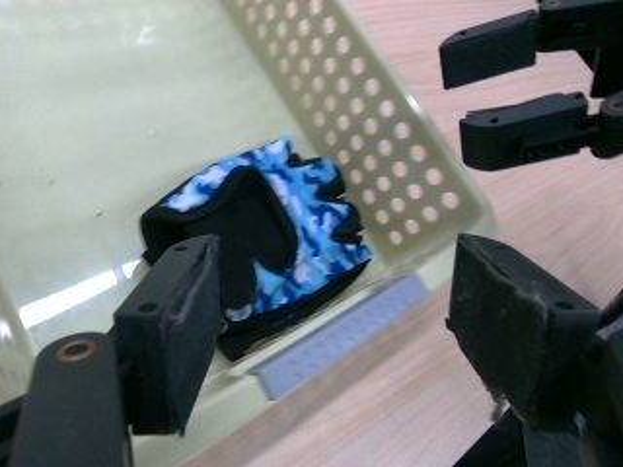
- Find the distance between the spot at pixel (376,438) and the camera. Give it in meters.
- 0.224 m
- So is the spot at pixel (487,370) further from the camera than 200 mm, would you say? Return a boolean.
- false
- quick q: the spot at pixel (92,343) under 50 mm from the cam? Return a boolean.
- false
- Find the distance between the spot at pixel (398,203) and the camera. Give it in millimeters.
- 246 mm
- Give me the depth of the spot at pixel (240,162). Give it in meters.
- 0.215 m
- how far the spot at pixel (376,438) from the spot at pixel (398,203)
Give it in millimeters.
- 129 mm
